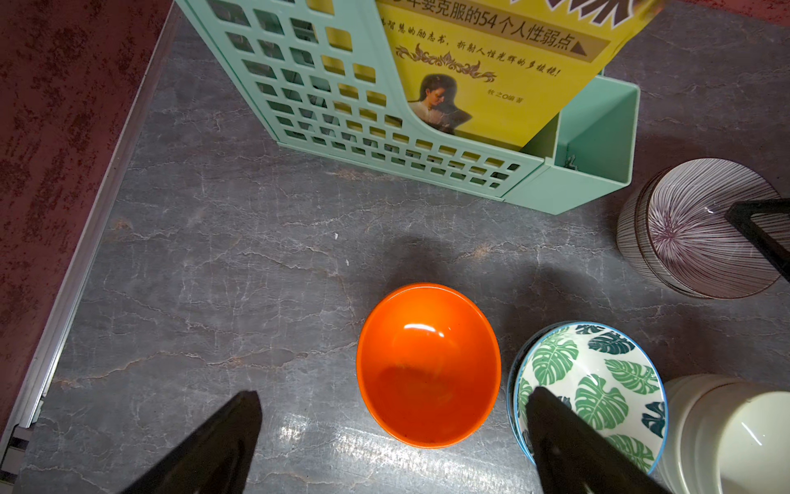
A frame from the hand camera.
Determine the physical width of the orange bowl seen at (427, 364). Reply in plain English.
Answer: I'd say 11.1 cm.
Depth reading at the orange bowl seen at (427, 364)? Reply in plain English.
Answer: About 25.4 cm from the camera.
